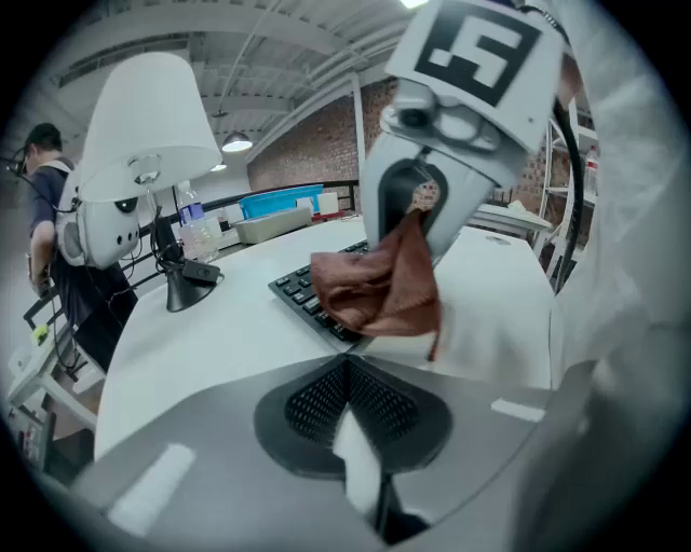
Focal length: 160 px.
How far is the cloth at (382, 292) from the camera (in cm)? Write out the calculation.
Physical size ~ 7.7 cm
Edges: (321, 304), (435, 282)
Size in the image = sqrt((435 - 321)**2 + (304 - 282)**2) = 116 px
Depth = focal length * physical size / size in the image = 160 * 7.7 / 116 = 10.6 cm
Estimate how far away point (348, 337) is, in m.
0.116
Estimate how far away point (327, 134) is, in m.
2.287
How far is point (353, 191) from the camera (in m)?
2.270
